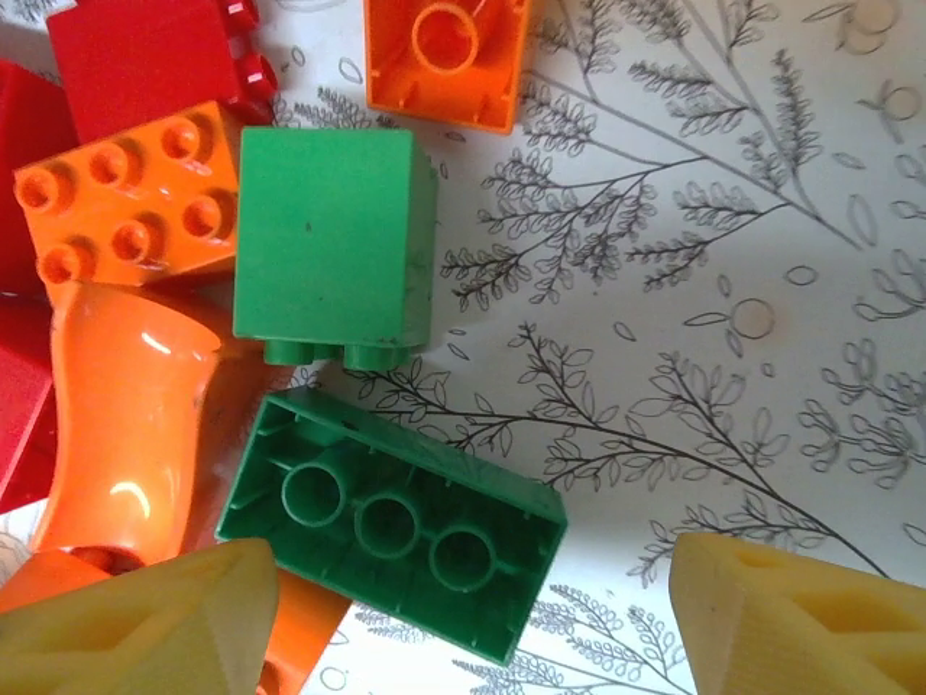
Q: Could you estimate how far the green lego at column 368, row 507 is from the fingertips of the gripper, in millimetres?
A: about 28 mm
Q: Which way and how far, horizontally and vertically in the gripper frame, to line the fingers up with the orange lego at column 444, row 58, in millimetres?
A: left: 5 mm and up: 76 mm
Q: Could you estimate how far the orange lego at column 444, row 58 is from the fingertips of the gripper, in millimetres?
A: about 96 mm
